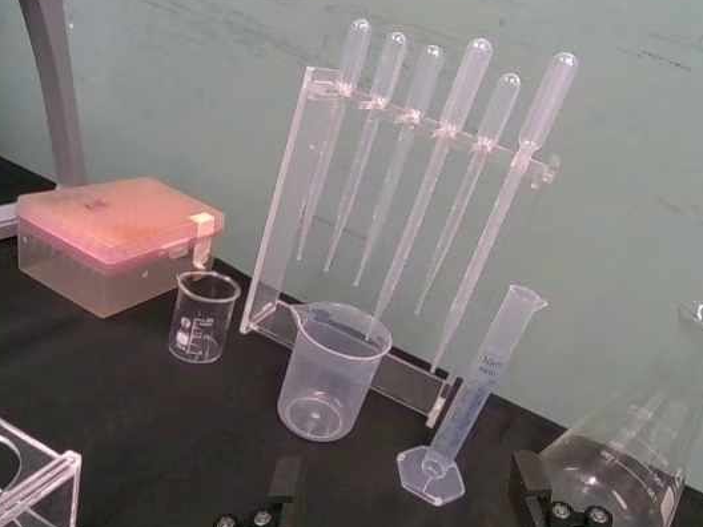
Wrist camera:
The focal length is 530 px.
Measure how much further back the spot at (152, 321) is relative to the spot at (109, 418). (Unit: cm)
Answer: About 8.5 cm
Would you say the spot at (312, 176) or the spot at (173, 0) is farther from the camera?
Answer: The spot at (173, 0)
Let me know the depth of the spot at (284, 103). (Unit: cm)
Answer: About 68.3 cm
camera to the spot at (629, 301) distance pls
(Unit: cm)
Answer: About 59.1 cm
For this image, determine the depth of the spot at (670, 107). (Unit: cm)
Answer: About 52.6 cm
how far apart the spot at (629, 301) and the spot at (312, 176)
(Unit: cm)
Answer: About 42.9 cm
